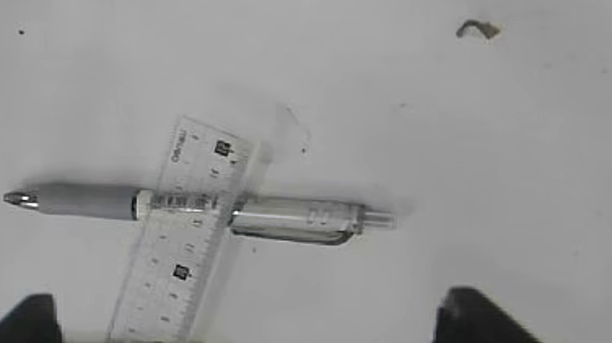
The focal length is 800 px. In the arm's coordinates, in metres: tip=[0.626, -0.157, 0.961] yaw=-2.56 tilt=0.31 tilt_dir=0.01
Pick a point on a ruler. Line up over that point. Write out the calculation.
Ruler: at (205, 161)
Where the gripper would land: (359, 98)
Offset right in the image ≈ -0.056 m
Offset up in the image ≈ -0.027 m
Image right, in the arm's axes = (cos(yaw), sin(yaw)) = (cos(-2.56), sin(-2.56)) = (-0.836, -0.549)
Image up, in the arm's axes = (-sin(yaw), cos(yaw)) = (0.549, -0.836)
Move = offset right * image right + offset up * image up = -0.056 * (-0.836, -0.549) + (-0.027) * (0.549, -0.836) = (0.032, 0.053) m
Target = tip + move = (0.626, -0.157) + (0.032, 0.053) = (0.658, -0.104) m
Length of the move = sqrt(0.032^2 + 0.053^2) = 0.062 m
Lined up before moving (within 0.02 m)? 0.062 >= 0.02, so no
